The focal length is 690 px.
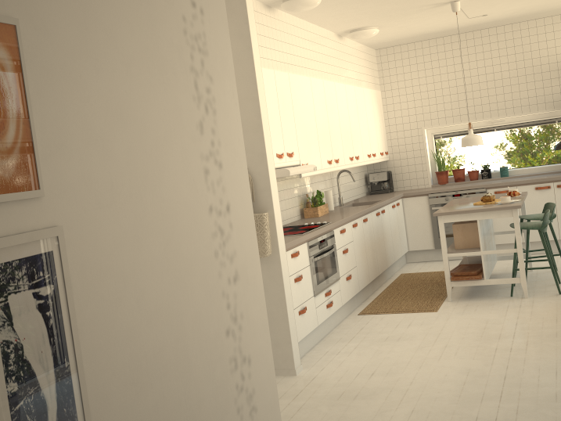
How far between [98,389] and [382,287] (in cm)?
675

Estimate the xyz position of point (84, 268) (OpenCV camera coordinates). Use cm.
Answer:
(-34, 10, 121)

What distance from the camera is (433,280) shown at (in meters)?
7.76

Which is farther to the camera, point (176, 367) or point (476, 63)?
point (476, 63)

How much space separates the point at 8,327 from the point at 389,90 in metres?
8.87

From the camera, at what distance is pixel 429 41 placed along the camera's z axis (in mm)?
9223

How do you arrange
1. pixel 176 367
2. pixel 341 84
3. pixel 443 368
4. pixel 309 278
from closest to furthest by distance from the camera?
pixel 176 367 → pixel 443 368 → pixel 309 278 → pixel 341 84

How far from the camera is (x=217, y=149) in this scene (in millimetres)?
1716

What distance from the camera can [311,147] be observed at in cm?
663

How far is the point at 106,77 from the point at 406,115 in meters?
8.45

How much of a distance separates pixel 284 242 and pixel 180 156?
11.6 feet

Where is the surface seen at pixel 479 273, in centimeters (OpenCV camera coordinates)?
(190, 60, 665)

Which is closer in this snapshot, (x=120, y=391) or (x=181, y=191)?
(x=120, y=391)

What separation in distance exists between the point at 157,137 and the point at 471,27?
26.3ft

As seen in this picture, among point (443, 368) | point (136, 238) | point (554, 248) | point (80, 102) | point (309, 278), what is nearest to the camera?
point (80, 102)

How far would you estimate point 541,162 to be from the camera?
9.05 metres

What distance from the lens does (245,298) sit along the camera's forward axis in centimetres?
178

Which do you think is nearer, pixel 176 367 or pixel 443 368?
pixel 176 367

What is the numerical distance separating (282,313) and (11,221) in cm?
403

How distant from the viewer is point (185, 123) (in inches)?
62.4

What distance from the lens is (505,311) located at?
603 cm

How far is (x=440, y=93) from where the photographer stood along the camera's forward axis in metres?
9.25

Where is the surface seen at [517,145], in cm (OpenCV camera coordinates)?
(312, -86, 914)
